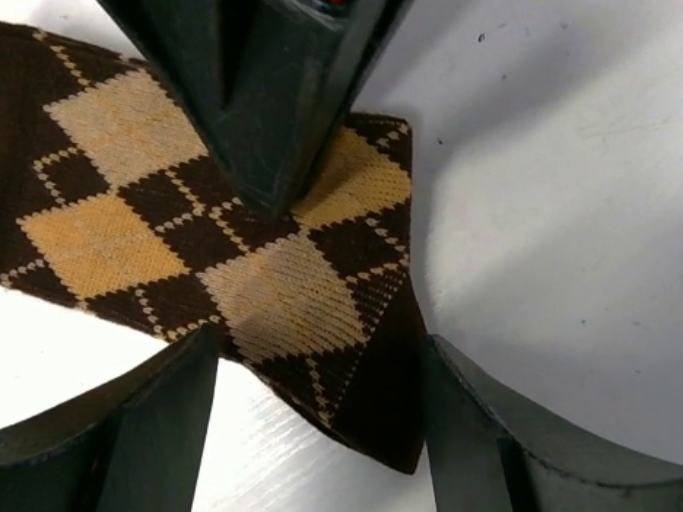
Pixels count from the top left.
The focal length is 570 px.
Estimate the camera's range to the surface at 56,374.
Approximately 206mm.
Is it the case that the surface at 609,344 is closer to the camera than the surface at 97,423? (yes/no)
No.
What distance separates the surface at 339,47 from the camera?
Approximately 89mm.
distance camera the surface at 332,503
Approximately 176mm.
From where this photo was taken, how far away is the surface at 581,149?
Approximately 158mm.
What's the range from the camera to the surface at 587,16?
Approximately 158mm.
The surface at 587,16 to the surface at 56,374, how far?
Approximately 209mm.
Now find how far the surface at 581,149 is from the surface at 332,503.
Approximately 129mm.
